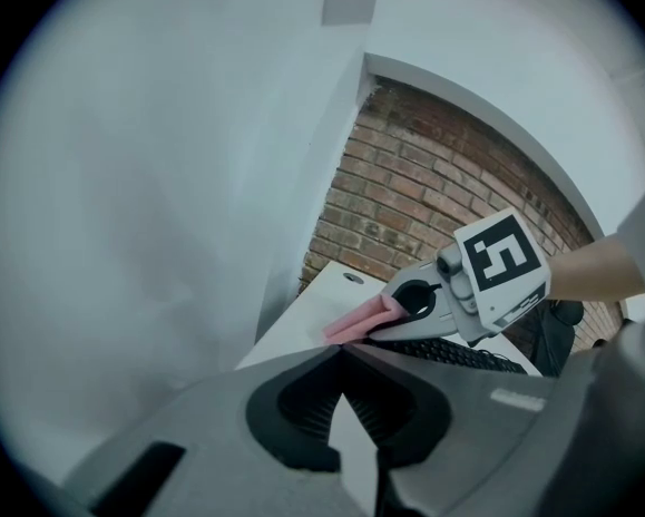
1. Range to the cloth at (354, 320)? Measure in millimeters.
180 millimeters.
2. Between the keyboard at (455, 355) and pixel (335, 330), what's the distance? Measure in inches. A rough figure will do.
9 inches.
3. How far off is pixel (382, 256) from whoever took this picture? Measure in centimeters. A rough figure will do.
55 centimeters.
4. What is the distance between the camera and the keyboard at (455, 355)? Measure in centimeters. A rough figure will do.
20 centimeters.
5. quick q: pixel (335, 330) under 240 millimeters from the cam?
Yes.
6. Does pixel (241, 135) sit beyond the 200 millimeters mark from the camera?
Yes.
